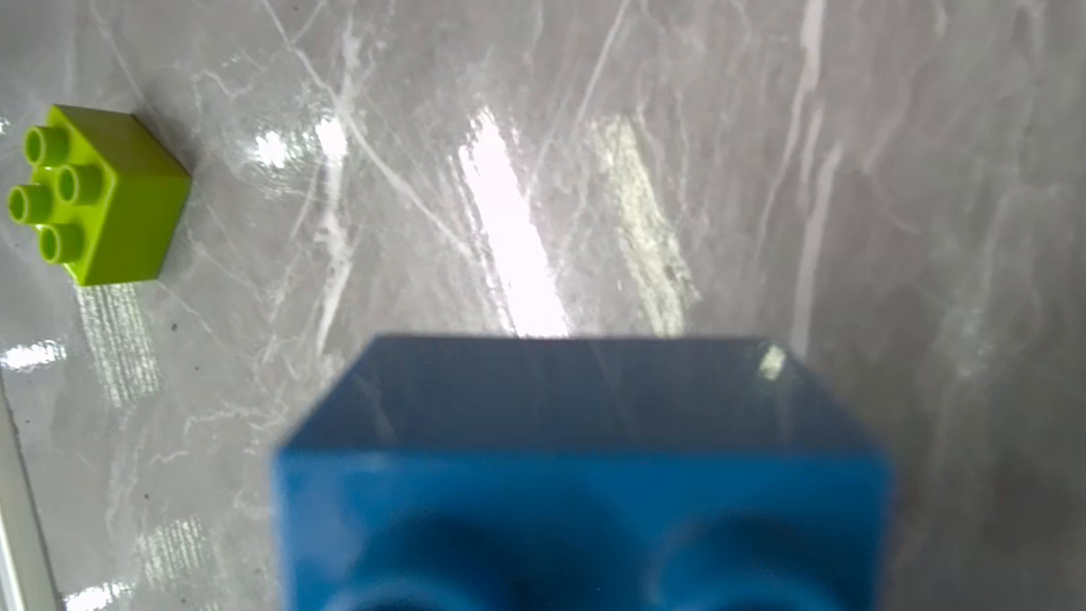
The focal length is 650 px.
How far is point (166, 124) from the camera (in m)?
0.17
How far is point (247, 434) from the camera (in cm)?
16.6
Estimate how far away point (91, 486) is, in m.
0.20
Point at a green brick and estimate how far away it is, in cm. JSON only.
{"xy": [101, 198], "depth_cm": 15.5}
